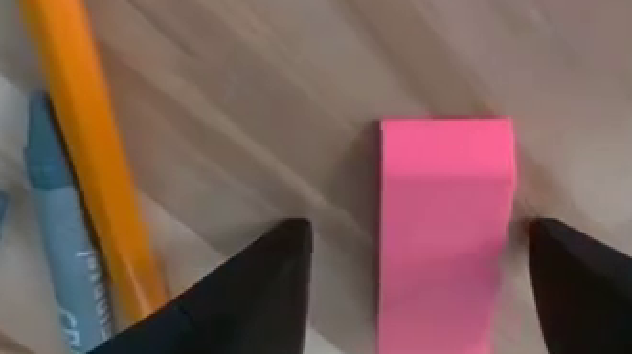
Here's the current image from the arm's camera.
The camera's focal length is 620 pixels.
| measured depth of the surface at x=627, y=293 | 0.075 meters |
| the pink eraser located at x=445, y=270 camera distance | 0.106 meters |
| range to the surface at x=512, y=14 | 0.087 meters |
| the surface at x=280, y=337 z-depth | 0.086 meters |
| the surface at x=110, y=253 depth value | 0.104 meters |
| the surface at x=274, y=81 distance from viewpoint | 0.094 meters |
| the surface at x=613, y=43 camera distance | 0.089 meters |
